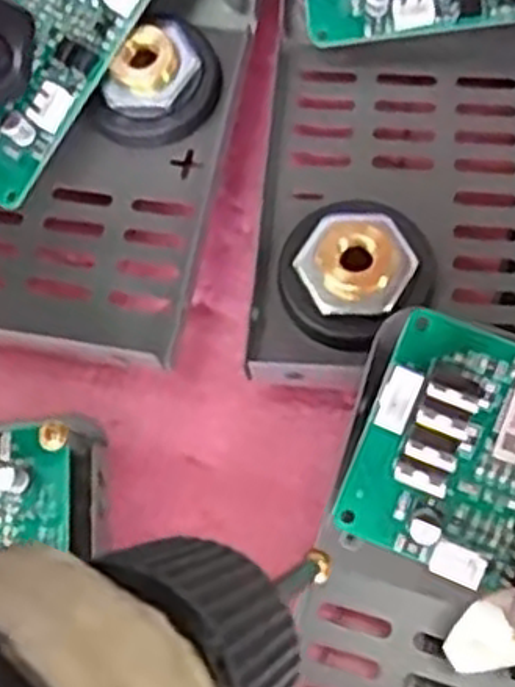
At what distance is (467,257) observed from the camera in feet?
0.78

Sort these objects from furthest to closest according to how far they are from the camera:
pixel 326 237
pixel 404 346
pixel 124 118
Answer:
pixel 124 118 → pixel 326 237 → pixel 404 346

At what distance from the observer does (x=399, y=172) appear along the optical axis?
0.817ft

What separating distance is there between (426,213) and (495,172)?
0.86 inches

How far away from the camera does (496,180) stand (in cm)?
24.5

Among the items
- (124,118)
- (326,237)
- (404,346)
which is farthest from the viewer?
(124,118)

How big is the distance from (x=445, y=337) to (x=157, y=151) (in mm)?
102

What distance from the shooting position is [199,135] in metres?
0.26

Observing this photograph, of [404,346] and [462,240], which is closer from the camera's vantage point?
[404,346]

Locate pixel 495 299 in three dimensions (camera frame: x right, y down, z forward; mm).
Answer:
(60, -11, 233)

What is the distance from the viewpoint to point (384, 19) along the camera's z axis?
0.25 m

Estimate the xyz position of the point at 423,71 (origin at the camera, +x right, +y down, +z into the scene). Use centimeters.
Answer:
(4.6, -7.6, 26.0)

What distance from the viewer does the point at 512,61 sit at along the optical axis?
0.26m

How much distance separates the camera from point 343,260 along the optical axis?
22.9cm

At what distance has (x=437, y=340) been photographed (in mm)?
198

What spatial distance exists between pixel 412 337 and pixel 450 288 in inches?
1.60

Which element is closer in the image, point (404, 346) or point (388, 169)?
point (404, 346)

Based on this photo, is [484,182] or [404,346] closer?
[404,346]

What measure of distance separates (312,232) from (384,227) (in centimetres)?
1.8

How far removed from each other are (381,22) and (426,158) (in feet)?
0.13

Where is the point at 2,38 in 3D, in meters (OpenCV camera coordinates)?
(-0.048, -0.057, 0.181)

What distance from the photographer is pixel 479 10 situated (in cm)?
24.6
